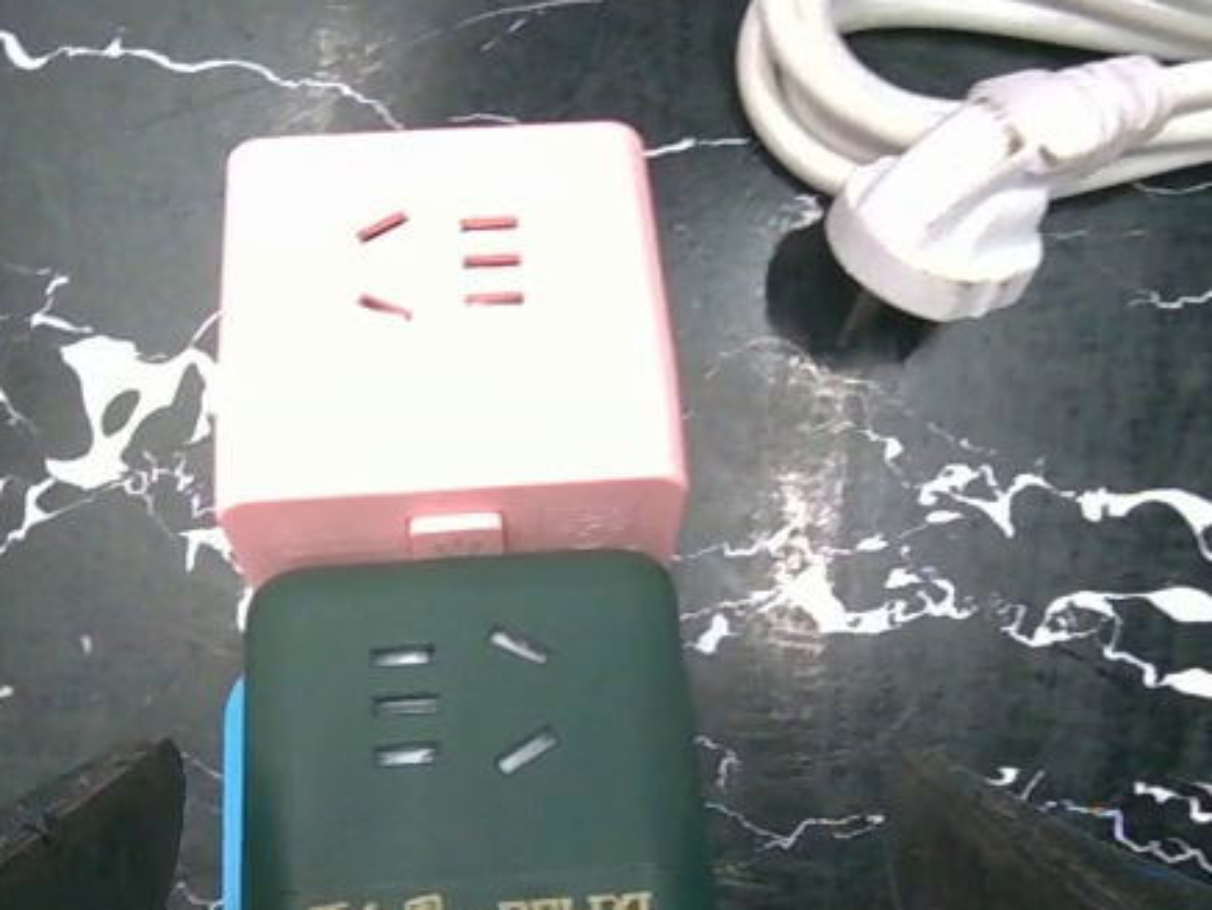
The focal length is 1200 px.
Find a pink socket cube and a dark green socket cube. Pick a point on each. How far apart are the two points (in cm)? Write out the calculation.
Pink socket cube: at (450, 398), depth ≈ 15.0 cm
Dark green socket cube: at (475, 847), depth ≈ 14.0 cm
Offset across the image ≈ 5.4 cm
Depth offset = 15.0 − 14.0 = 1.0 cm
Distance = √(offset across the image² + depth offset²) = √(5.4² + 1.0²) = 5.5 cm
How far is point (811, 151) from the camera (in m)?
0.21
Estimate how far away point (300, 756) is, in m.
0.14
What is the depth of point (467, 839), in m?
0.14
